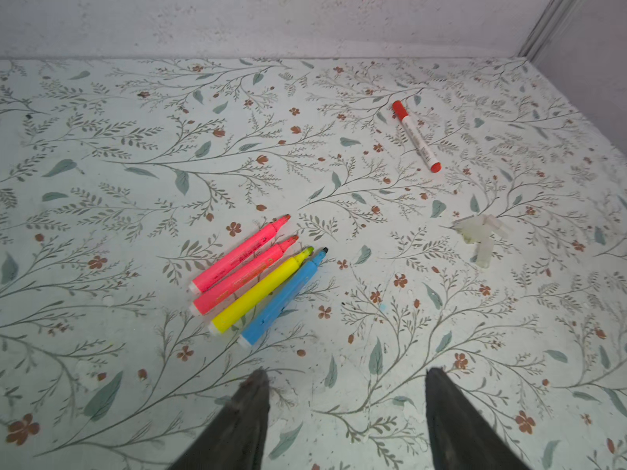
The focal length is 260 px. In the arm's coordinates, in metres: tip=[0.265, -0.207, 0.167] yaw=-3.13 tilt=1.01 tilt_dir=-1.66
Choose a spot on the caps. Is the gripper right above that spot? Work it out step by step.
Caps: at (484, 254)
Spot straight below the gripper: (318, 394)
Gap right in the picture ≈ 0.199 m
Gap up in the picture ≈ 0.140 m
Picture right, in the arm's axes = (cos(yaw), sin(yaw)) = (cos(-3.13), sin(-3.13)) = (-1.000, -0.012)
Picture up, in the arm's axes = (-sin(yaw), cos(yaw)) = (0.012, -1.000)
Move = gap right · picture right + gap up · picture up = 0.199 · (-1.000, -0.012) + 0.140 · (0.012, -1.000) = (-0.197, -0.142) m
Goal = tip + move = (0.265, -0.207) + (-0.197, -0.142) = (0.068, -0.349) m
Length of the move = √((-0.197)² + (-0.142)²) = 0.243 m
Lined up (within 0.02 m)? 0.243 ≥ 0.02, so no
